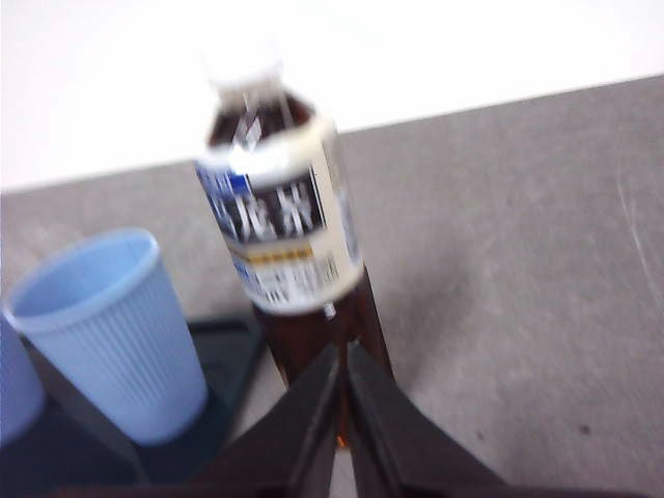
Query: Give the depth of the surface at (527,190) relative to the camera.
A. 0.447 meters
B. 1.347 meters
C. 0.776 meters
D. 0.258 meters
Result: A
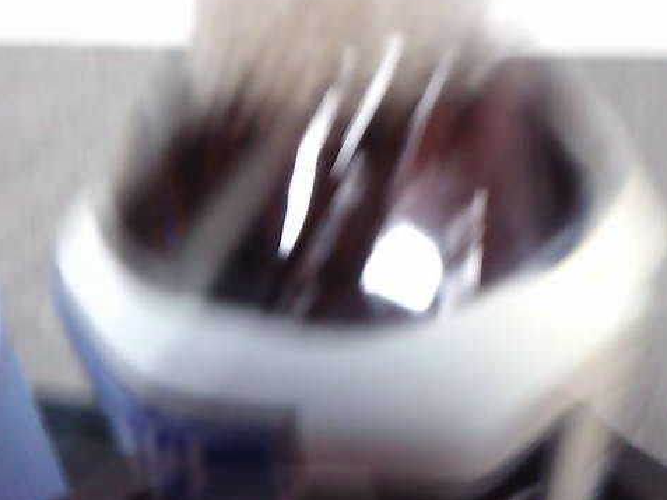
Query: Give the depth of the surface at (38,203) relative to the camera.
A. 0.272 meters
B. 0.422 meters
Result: B
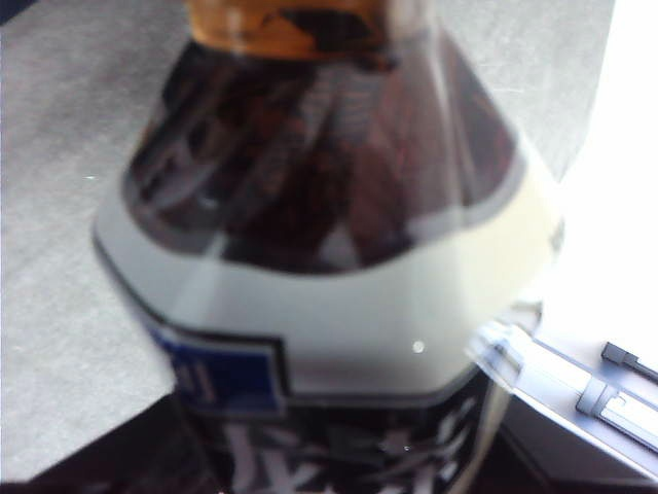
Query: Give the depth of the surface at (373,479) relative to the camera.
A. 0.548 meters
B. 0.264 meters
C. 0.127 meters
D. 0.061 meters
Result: D
